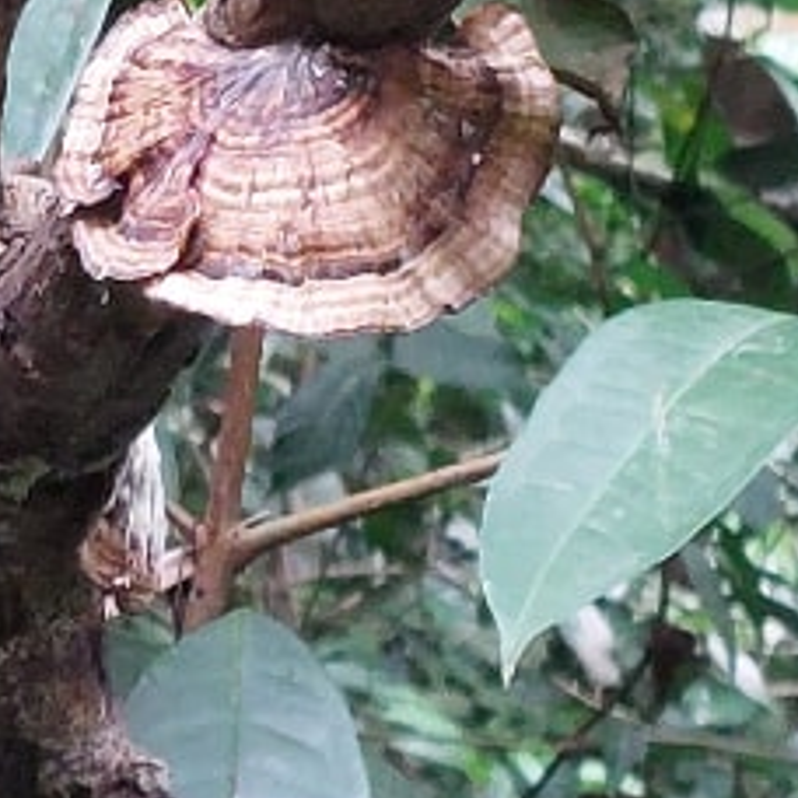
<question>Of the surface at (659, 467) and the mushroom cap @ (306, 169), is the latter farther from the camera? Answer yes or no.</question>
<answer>no</answer>
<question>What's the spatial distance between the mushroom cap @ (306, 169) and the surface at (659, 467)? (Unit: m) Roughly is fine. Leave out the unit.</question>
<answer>0.17</answer>
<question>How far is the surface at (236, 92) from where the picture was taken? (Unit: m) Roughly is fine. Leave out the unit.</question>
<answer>0.56</answer>
